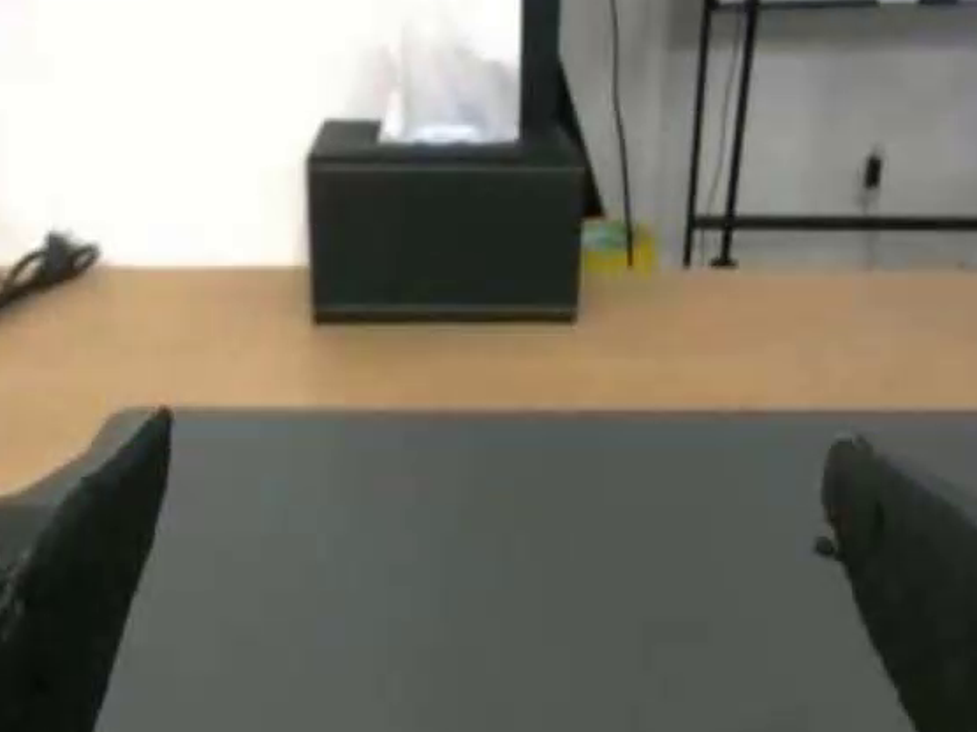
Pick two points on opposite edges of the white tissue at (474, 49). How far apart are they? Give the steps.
Real size ≈ 9.0 cm
Edges: (396, 47), (519, 51)
Size in pixels = sqrt((519 - 396)^2 + (51 - 47)^2) = 123 px
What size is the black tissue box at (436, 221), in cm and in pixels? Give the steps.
Real size ≈ 19.2 cm
Edges: (310, 221), (580, 221)
Size in pixels = 580 - 310 = 270 px
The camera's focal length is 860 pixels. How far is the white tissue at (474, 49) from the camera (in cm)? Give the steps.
Depth = focal length * real size / size in pixels = 860 * 9.0 / 123 = 62.9 cm
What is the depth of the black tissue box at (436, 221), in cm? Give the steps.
Depth = focal length * real size / size in pixels = 860 * 19.2 / 270 = 61.2 cm
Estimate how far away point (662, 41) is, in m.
2.710
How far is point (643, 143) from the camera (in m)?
2.817
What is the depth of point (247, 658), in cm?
35.9
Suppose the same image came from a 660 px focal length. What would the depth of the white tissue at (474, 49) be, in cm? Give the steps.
Depth = focal length * real size / size in pixels = 660 * 9.0 / 123 = 48.3 cm
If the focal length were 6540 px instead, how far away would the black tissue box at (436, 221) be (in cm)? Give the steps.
Depth = focal length * real size / size in pixels = 6540 * 19.2 / 270 = 465.1 cm
